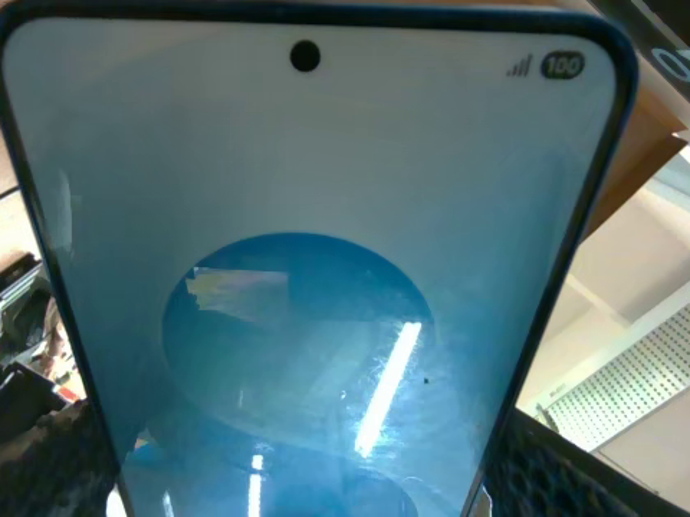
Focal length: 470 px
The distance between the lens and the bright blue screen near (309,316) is 7.3 cm.
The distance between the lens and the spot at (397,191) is 6.3 cm.
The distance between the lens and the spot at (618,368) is 245.6 cm.
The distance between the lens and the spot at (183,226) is 6.4 cm.
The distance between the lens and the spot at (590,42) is 5.4 cm.
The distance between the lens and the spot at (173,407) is 8.2 cm.
